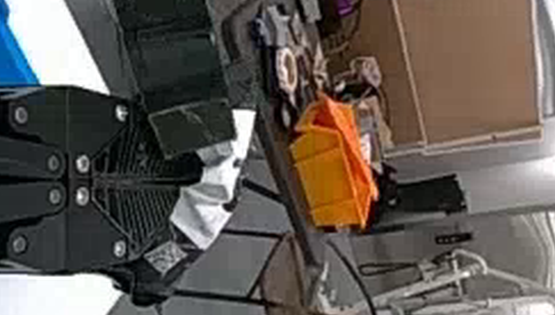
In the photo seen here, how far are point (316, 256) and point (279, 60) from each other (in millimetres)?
586

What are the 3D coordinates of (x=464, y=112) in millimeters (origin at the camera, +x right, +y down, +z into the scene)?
(1320, -316, 3382)

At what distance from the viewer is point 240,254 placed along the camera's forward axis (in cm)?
264.3

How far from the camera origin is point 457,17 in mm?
3144

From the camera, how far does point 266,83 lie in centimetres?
131.1

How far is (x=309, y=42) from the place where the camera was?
167.2 cm

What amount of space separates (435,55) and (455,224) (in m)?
2.17

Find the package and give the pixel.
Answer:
[213,188]

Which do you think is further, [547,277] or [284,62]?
[547,277]

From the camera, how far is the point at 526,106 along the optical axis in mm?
3250

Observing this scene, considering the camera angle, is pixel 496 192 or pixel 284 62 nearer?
pixel 284 62

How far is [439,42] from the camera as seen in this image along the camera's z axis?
10.600 ft

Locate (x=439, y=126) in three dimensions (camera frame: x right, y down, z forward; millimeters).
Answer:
(1167, -223, 3472)

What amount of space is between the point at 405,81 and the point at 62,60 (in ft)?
9.93

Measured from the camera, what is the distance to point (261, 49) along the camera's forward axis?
133.7 cm

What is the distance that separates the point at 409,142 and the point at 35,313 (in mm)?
3283

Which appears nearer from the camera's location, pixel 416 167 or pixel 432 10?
pixel 432 10

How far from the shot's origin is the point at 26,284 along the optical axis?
0.54 meters
